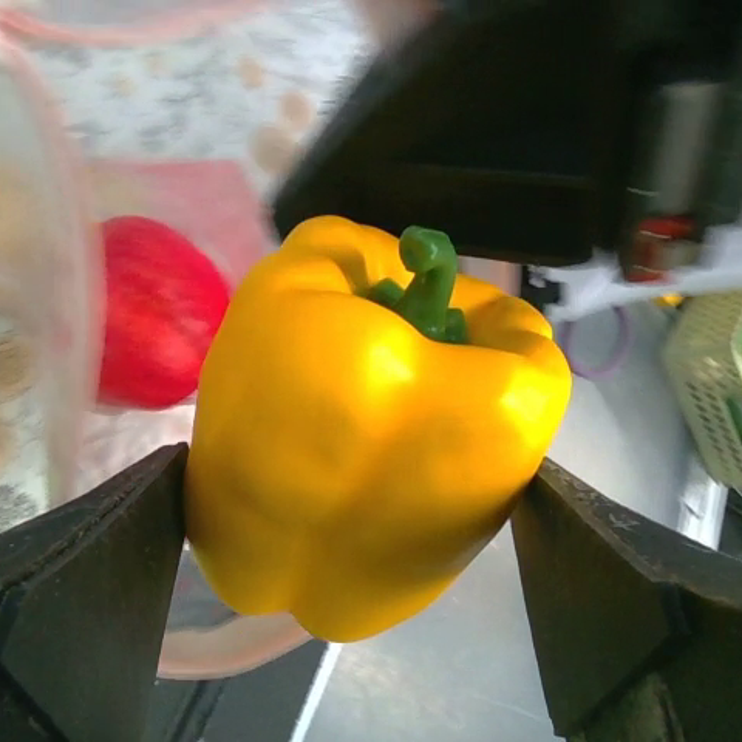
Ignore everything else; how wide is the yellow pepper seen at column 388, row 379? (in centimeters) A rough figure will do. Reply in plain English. The breadth of the yellow pepper seen at column 388, row 379 is about 6 centimeters.
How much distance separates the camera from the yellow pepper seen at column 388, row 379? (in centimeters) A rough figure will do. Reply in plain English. Along the camera's viewing axis, the yellow pepper seen at column 388, row 379 is 11 centimeters out.
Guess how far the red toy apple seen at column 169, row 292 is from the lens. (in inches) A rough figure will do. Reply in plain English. From where the picture was taken, the red toy apple seen at column 169, row 292 is about 10 inches away.
